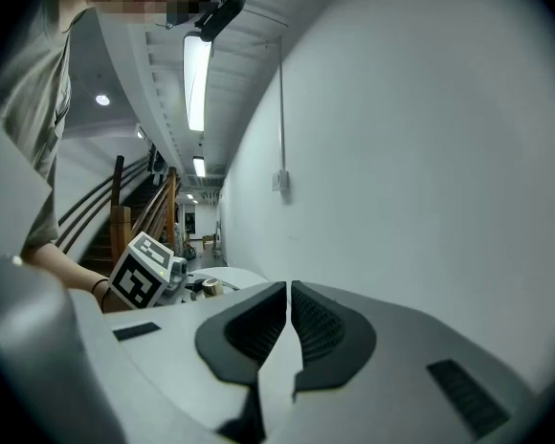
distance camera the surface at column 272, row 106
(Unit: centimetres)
around 74.5 centimetres
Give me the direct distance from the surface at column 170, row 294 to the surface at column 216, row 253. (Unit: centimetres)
around 428.0 centimetres
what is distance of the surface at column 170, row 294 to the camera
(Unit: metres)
around 0.162 metres
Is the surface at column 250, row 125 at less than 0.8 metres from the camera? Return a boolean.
false
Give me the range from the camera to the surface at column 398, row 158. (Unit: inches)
around 8.5 inches
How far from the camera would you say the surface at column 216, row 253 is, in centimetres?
around 403.9 centimetres
